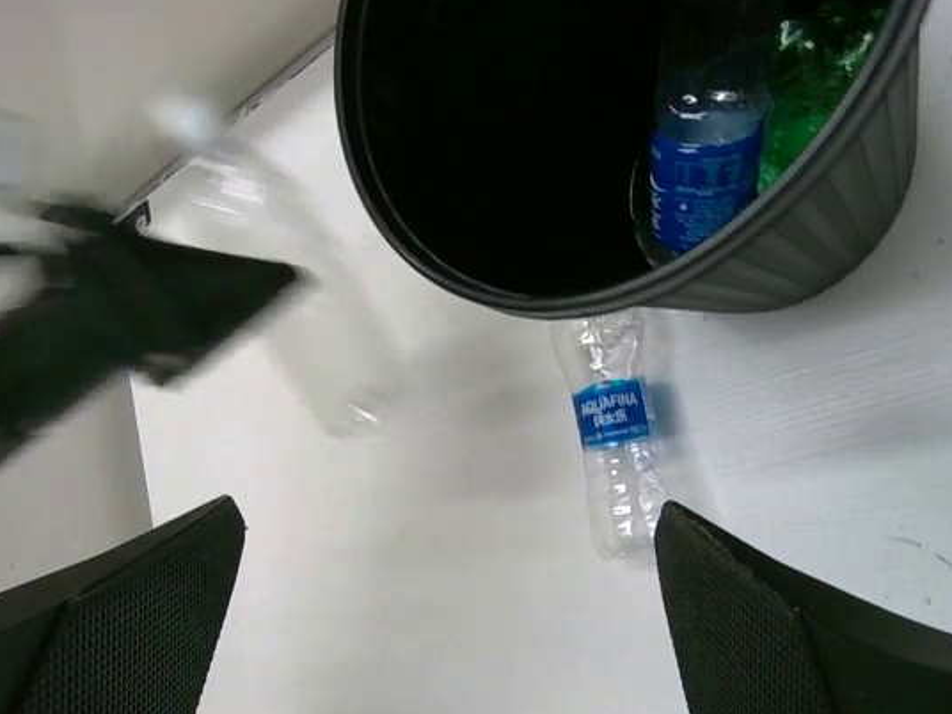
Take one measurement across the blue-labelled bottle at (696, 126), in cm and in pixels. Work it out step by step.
Physical size ~ 5.9 cm
Edge pixels: (655, 122), (764, 134)
Size in the image = sqrt((764 - 655)**2 + (134 - 122)**2) = 110 px
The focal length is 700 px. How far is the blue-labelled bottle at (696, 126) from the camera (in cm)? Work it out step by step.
Distance from the camera = focal length * physical size / size in the image = 700 * 5.9 / 110 = 37.5 cm
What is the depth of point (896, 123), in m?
0.277
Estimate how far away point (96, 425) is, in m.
0.949
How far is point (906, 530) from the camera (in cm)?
42.4
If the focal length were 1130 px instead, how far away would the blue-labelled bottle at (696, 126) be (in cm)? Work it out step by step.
Distance from the camera = focal length * physical size / size in the image = 1130 * 5.9 / 110 = 60.6 cm
